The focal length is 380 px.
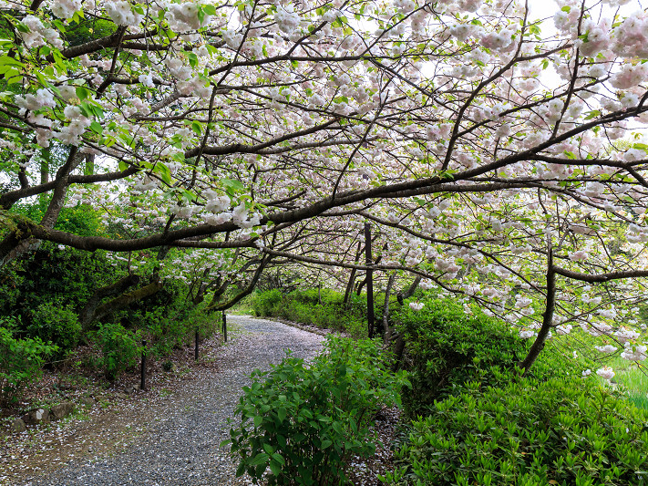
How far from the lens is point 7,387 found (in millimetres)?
4240

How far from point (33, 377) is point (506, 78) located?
19.4 feet

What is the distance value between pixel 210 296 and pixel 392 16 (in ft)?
30.4

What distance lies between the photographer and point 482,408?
238cm

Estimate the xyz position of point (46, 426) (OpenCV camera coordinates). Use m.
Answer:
(-3.15, 2.07, 4.24)

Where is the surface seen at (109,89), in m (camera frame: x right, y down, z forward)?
(-2.43, -1.74, 4.25)

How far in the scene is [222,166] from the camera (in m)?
6.44

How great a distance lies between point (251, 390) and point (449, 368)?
2269 mm

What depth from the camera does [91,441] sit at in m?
4.09

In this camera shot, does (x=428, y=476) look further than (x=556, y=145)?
No

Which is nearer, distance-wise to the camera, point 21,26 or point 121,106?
point 21,26

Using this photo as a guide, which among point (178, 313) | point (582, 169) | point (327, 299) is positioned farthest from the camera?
point (327, 299)

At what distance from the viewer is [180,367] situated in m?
7.61

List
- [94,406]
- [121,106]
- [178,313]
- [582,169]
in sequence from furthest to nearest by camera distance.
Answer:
1. [178,313]
2. [94,406]
3. [121,106]
4. [582,169]

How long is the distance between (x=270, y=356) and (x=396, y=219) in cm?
570

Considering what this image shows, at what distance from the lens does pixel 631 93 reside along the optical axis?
6.65 feet

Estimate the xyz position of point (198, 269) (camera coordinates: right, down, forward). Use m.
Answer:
(-2.74, 0.57, 8.15)

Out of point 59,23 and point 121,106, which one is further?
point 121,106

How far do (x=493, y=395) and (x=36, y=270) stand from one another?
23.3 ft

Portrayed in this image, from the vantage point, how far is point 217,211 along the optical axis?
8.20ft

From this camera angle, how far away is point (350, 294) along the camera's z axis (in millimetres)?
12347

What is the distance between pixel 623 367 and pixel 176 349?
8.81 meters

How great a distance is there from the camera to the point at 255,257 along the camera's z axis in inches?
398
